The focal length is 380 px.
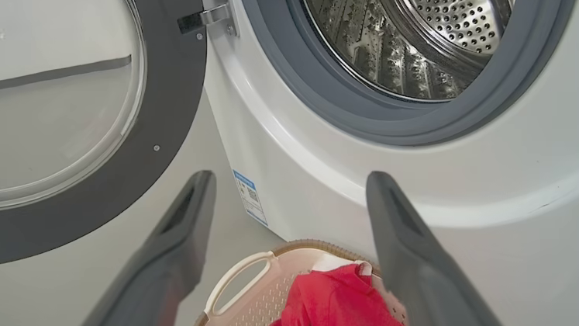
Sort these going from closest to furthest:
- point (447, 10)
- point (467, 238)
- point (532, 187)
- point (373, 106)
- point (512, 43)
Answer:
point (512, 43)
point (532, 187)
point (467, 238)
point (373, 106)
point (447, 10)

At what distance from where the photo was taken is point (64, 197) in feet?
1.495

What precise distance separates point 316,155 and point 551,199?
0.252 m

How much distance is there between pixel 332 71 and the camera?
0.446 m

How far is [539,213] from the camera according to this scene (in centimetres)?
27.4

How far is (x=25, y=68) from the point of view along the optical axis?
362 millimetres

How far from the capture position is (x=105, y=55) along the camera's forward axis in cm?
39.6

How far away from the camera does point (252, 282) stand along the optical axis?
48.2 cm

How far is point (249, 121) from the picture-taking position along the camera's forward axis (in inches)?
20.36

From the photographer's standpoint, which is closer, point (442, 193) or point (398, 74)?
point (442, 193)

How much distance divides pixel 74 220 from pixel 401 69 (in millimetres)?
515

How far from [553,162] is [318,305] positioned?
0.267 metres

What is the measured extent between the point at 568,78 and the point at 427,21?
0.409 m

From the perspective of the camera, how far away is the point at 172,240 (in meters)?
0.077

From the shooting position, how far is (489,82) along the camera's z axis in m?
0.264

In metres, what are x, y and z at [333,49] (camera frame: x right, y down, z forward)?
(0.055, -0.141, 0.462)

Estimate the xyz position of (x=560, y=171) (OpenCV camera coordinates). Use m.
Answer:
(0.181, 0.006, 0.258)

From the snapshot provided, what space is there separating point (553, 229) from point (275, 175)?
1.125 feet

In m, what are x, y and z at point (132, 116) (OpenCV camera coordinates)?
(-0.190, -0.056, 0.448)

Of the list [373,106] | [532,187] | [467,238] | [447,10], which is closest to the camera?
[532,187]

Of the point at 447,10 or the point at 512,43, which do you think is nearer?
the point at 512,43

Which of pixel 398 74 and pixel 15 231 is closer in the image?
pixel 15 231

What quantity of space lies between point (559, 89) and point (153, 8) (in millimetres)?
381
